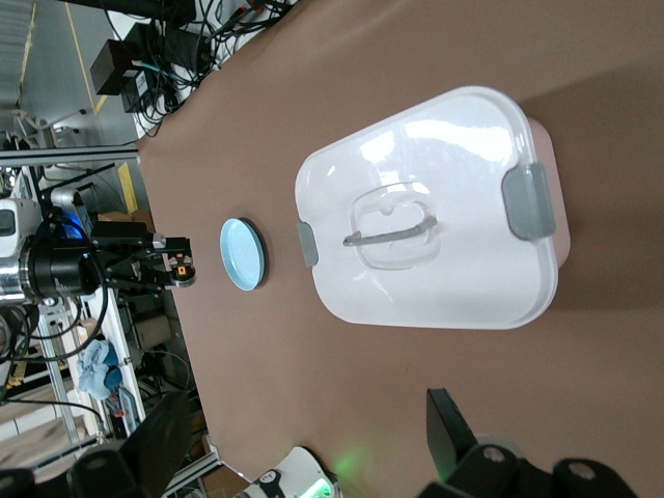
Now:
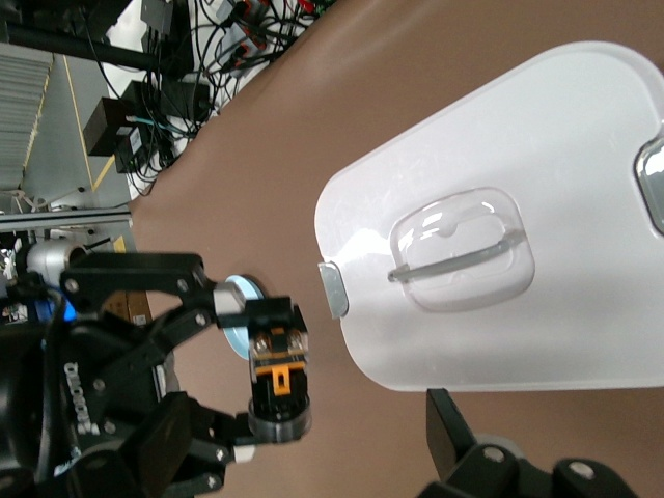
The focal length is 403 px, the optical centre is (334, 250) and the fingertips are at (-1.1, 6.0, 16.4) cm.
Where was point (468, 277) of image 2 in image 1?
[399, 246]
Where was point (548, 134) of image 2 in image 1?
[454, 151]
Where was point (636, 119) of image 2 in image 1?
[504, 152]
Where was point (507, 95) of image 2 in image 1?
[430, 118]
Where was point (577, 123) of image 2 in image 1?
[471, 147]
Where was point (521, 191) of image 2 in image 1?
[435, 189]
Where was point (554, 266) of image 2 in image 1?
[452, 245]
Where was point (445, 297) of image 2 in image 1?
[384, 258]
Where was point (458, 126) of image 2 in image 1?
[398, 133]
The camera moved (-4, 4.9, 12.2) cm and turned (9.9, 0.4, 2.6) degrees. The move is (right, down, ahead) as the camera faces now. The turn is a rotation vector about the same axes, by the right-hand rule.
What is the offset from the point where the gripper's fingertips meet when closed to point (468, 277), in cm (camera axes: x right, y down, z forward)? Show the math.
Same point in image 1: (399, 246)
Lens distortion: small
Corrected for the turn = (399, 246) rotated by (-9.9, -0.4, -2.6) degrees = (398, 313)
Shift in x = 398 − 468 = -70 px
Pixels from centre = 398 − 334 = 64 px
Depth = (focal length × move right − pixels from centre × move ahead) / shift = (403 × (-4) − 64 × 12.2) / (-70) = (-1612 − 780.8) / (-70) = -2392.8 / (-70) = 34.2 cm
Right of the camera = (x − centre x) × depth / focal length = (468 − 334) × 34.2 / 403 = 11.4 cm
Down from the camera = (y − centre y) × depth / focal length = (277 − 250) × 34.2 / 403 = 2.3 cm
Offset = (right, down, depth) − fingertips = (11.4, 2.3, 34.2) − (-1.1, 6.0, 16.4) = (12.5, -3.7, 17.8) cm
Between the fingers? no
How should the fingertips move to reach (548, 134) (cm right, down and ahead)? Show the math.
Same point in image 1: (454, 151)
Lens distortion: small
Corrected for the turn = (454, 151) rotated by (-9.9, -0.4, -2.6) degrees = (445, 218)
Shift in x = 445 − 548 = -103 px
Pixels from centre = 445 − 334 = 111 px
Depth = (focal length × move right − pixels from centre × move ahead) / shift = (403 × (-4) − 111 × 12.2) / (-103) = (-1612 − 1354.2) / (-103) = -2966.2 / (-103) = 28.8 cm
Right of the camera ≈ 15.5 cm
Down from the camera ≈ -8.4 cm
Offset = (right, down, depth) − fingertips = (15.5, -8.4, 28.8) − (-1.1, 6.0, 16.4) = (16.6, -14.4, 12.4) cm
Between the fingers? no
